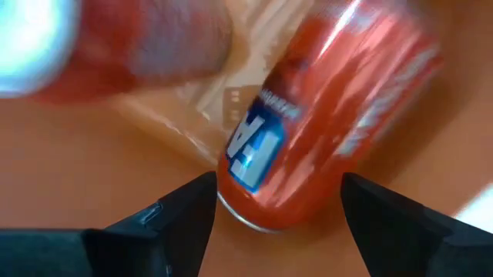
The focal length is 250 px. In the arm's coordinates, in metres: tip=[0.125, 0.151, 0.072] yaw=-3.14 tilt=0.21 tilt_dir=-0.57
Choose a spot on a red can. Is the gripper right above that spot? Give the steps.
Red can: at (355, 65)
Spot straight below the gripper: (272, 181)
Gap right in the picture ≈ 0.032 m
Gap up in the picture ≈ 0.050 m
Picture right, in the arm's axes = (cos(yaw), sin(yaw)) = (cos(-3.14), sin(-3.14)) = (-1.000, -0.002)
Picture up, in the arm's axes = (-sin(yaw), cos(yaw)) = (0.002, -1.000)
Move = gap right × picture right + gap up × picture up = 0.032 × (-1.000, -0.002) + 0.050 × (0.002, -1.000) = (-0.032, -0.050) m
Goal = tip + move = (0.125, 0.151) + (-0.032, -0.050) = (0.093, 0.101) m
Distance to move = √((-0.032)² + (-0.050)²) = 0.059 m
Lined up (within 0.02 m)? 0.059 ≥ 0.02, so no
